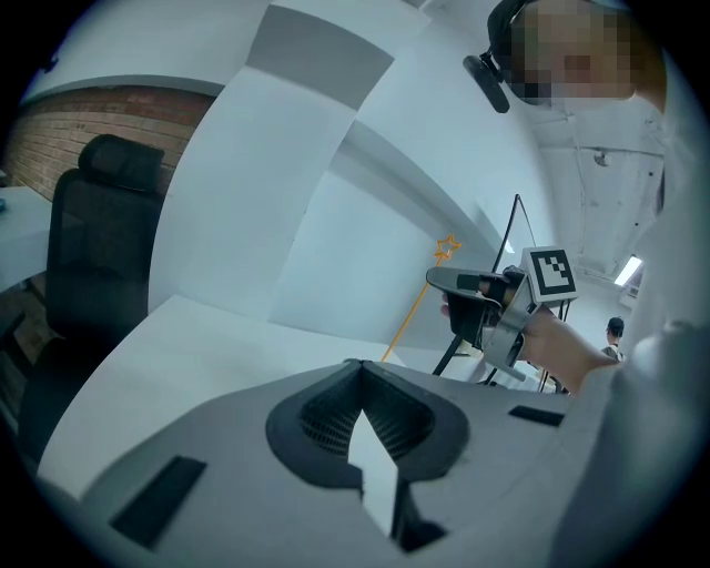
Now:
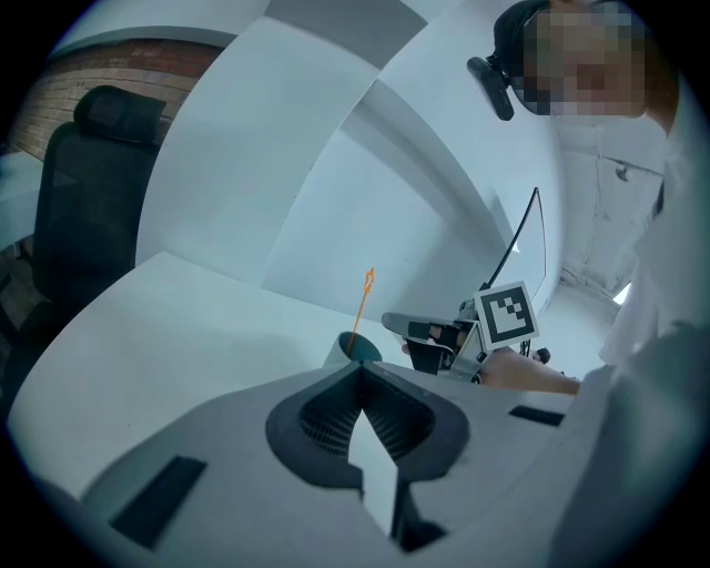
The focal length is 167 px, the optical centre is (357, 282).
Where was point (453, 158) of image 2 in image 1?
[433, 182]
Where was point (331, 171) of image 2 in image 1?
[323, 209]
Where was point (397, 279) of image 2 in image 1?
[396, 300]
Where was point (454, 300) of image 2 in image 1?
hidden
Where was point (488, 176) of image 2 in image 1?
[470, 193]
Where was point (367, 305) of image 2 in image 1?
[370, 329]
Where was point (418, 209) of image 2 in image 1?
[408, 233]
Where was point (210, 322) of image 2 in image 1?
[227, 357]
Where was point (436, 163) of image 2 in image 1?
[419, 189]
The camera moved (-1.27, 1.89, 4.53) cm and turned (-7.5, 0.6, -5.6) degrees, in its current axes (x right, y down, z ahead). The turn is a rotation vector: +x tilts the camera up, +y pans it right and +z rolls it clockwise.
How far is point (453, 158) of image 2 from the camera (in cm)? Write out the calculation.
In image 1: (433, 182)
Lens distortion: too large to triangulate
Estimated depth ≈ 49.1 cm
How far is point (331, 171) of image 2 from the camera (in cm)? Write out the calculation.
In image 1: (323, 209)
Lens distortion: too large to triangulate
Estimated depth ≈ 51.7 cm
